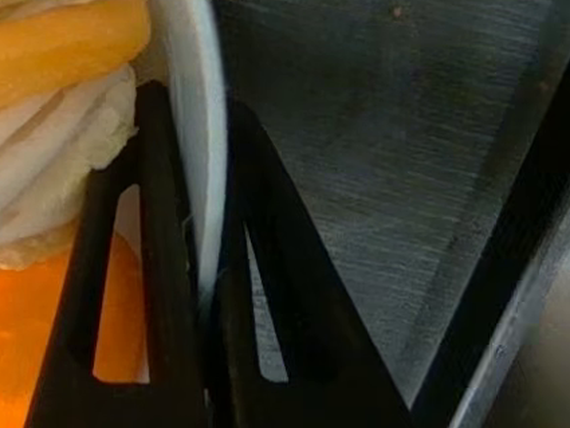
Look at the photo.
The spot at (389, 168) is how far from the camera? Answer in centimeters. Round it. 15 cm.
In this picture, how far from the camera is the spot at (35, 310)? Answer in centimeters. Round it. 12 cm.
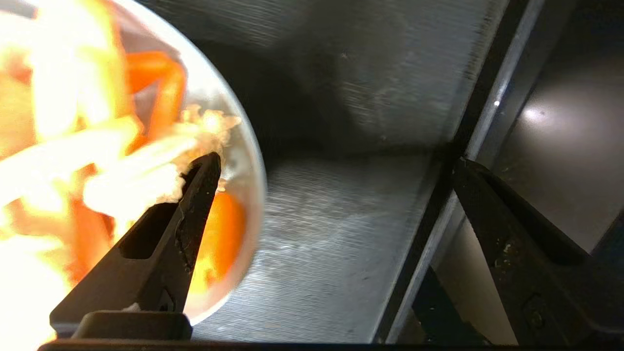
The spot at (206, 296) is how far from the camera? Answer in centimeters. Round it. 11 cm.
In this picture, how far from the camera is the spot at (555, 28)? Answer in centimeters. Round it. 12 cm.
